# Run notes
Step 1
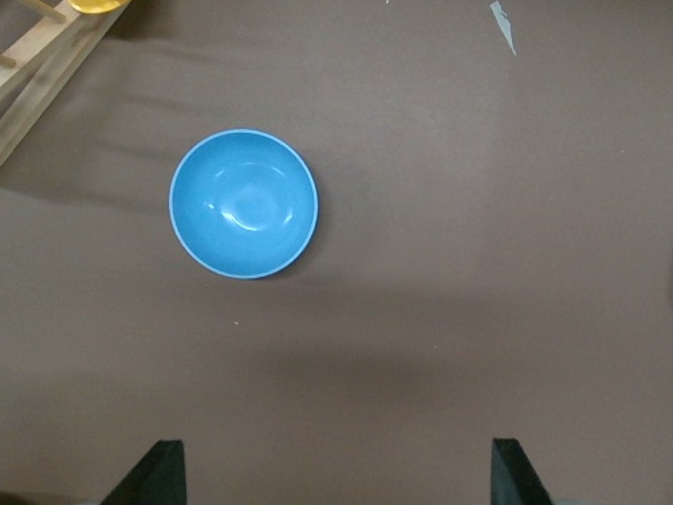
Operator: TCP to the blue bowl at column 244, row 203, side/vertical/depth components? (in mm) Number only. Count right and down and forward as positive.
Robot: (-116, -80, 353)
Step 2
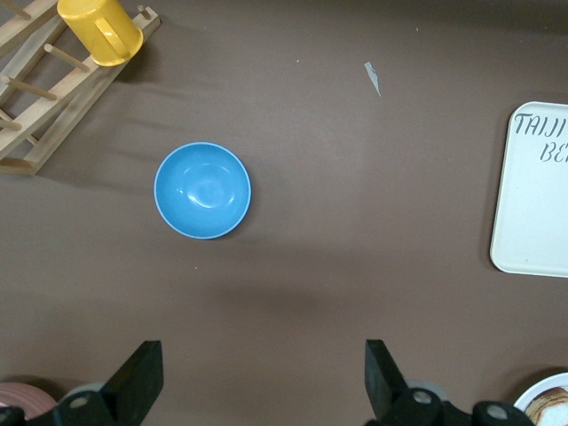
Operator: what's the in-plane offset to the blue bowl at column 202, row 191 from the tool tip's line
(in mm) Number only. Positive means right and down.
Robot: (-117, -70)
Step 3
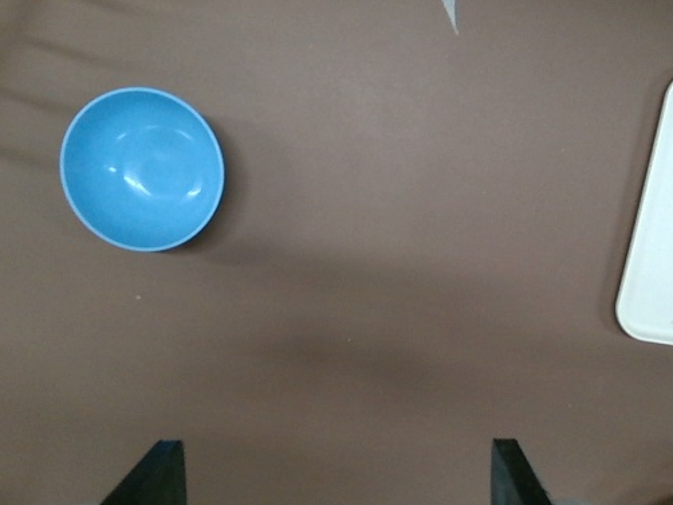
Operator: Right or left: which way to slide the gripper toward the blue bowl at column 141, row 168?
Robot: left
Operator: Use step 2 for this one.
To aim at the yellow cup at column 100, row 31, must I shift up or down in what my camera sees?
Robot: up
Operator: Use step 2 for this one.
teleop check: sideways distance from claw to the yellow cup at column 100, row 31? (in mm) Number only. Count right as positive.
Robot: -212
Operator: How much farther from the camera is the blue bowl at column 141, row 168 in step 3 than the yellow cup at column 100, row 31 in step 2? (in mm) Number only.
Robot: 61
